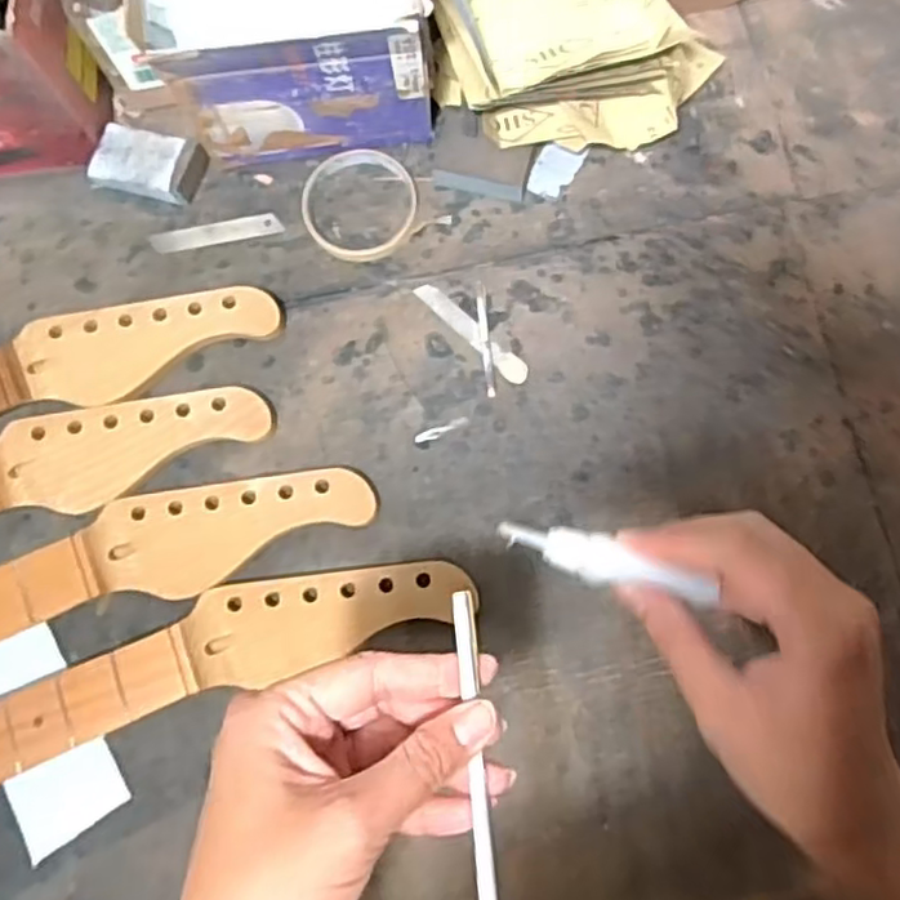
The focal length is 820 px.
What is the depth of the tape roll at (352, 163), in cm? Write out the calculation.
Edges: (300, 206), (419, 206)
Physical span ~ 8.9 cm
Span in pixels = 419 - 300 = 119 px
Distance = focal length * physical span / span in pixels = 820 * 8.9 / 119 = 61.3 cm
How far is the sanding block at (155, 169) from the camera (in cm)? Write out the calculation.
Edges: (93, 151), (204, 177)
Physical span ~ 8.5 cm
Span in pixels = sqrt((204 - 93)**2 + (177 - 151)**2) = 114 px
Distance = focal length * physical span / span in pixels = 820 * 8.5 / 114 = 61.1 cm
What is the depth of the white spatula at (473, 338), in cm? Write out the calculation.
Edges: (421, 285), (525, 382)
Physical span ~ 10.3 cm
Span in pixels = sqrt((525 - 421)**2 + (382 - 285)**2) = 142 px
Distance = focal length * physical span / span in pixels = 820 * 10.3 / 142 = 59.5 cm
